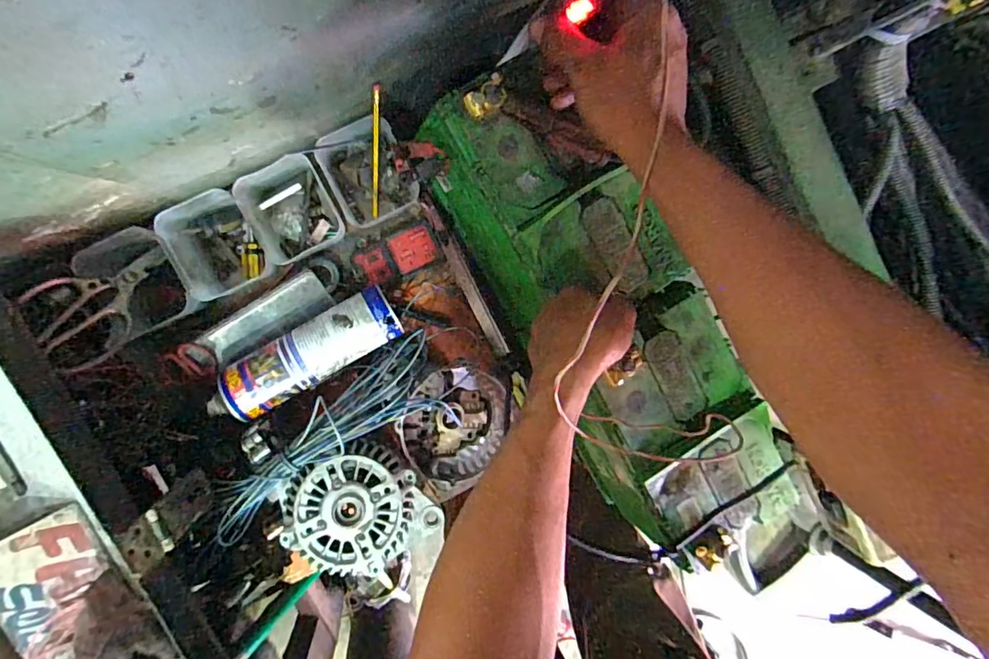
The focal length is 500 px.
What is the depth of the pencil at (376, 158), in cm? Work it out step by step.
Opposite edges: (376, 84), (376, 218)
Actual size across the view ≈ 14.9 cm
Size in the image = 218 - 84 = 134 px
Distance from the camera = focal length * actual size / size in the image = 500 * 14.9 / 134 = 55.6 cm
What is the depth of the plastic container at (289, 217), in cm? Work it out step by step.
Opposite edges: (266, 166), (310, 254)
Actual size across the view ≈ 11.2 cm
Size in the image = sqrt((310 - 266)^2 + (254 - 166)^2) = 98 px
Distance from the camera = focal length * actual size / size in the image = 500 * 11.2 / 98 = 57.1 cm
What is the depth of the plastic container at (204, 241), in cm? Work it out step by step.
Opposite edges: (187, 199), (233, 294)
Actual size across the view ≈ 12.1 cm
Size in the image = sqrt((233 - 187)^2 + (294 - 199)^2) = 106 px
Distance from the camera = focal length * actual size / size in the image = 500 * 12.1 / 106 = 57.1 cm
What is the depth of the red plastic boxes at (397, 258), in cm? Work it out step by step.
Opposite edges: (358, 270), (437, 240)
Actual size across the view ≈ 10.4 cm
Size in the image = sqrt((437 - 358)^2 + (270 - 240)^2) = 85 px
Distance from the camera = focal length * actual size / size in the image = 500 * 10.4 / 85 = 61.2 cm
